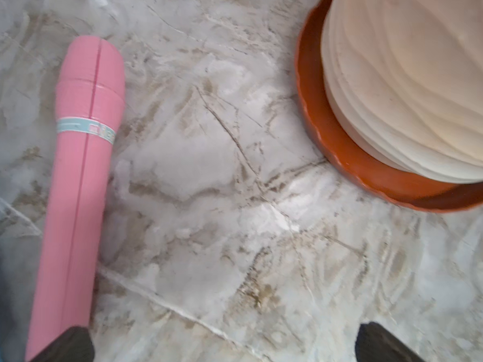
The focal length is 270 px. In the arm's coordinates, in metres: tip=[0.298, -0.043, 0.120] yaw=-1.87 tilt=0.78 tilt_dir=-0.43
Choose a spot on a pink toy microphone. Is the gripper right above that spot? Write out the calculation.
Pink toy microphone: at (91, 82)
Spot straight below the gripper: (207, 305)
Error right in the picture ~ -0.082 m
Error up in the picture ~ 0.135 m
Picture right, in the arm's axes = (cos(yaw), sin(yaw)) = (cos(-1.87), sin(-1.87)) = (-0.295, -0.956)
Picture up, in the arm's axes = (-sin(yaw), cos(yaw)) = (0.956, -0.295)
Move = error right * picture right + error up * picture up = -0.082 * (-0.295, -0.956) + 0.135 * (0.956, -0.295) = (0.153, 0.039) m
New position = tip + move = (0.298, -0.043) + (0.153, 0.039) = (0.451, -0.004) m
Length of the move = sqrt(0.153**2 + 0.039**2) = 0.158 m
Lined up (within 0.02 m)? 0.158 >= 0.02, so no
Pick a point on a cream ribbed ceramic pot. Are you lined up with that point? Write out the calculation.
Cream ribbed ceramic pot: at (472, 28)
Spot straight below the gripper: (207, 305)
Error right in the picture ~ 0.105 m
Error up in the picture ~ 0.116 m
Picture right, in the arm's axes = (cos(yaw), sin(yaw)) = (cos(-1.87), sin(-1.87)) = (-0.295, -0.956)
Picture up, in the arm's axes = (-sin(yaw), cos(yaw)) = (0.956, -0.295)
Move = error right * picture right + error up * picture up = 0.105 * (-0.295, -0.956) + 0.116 * (0.956, -0.295) = (0.080, -0.135) m
New position = tip + move = (0.298, -0.043) + (0.080, -0.135) = (0.378, -0.178) m
Length of the move = sqrt(0.080**2 + (-0.135)**2) = 0.157 m
Lined up (within 0.02 m)? 0.157 >= 0.02, so no
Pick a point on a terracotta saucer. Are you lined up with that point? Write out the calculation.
Terracotta saucer: at (404, 188)
Spot straight below the gripper: (207, 305)
Error right in the picture ~ 0.167 m
Error up in the picture ~ 0.086 m
Picture right, in the arm's axes = (cos(yaw), sin(yaw)) = (cos(-1.87), sin(-1.87)) = (-0.295, -0.956)
Picture up, in the arm's axes = (-sin(yaw), cos(yaw)) = (0.956, -0.295)
Move = error right * picture right + error up * picture up = 0.167 * (-0.295, -0.956) + 0.086 * (0.956, -0.295) = (0.033, -0.185) m
New position = tip + move = (0.298, -0.043) + (0.033, -0.185) = (0.331, -0.228) m
Length of the move = sqrt(0.033**2 + (-0.185)**2) = 0.188 m
Lined up (within 0.02 m)? 0.188 >= 0.02, so no
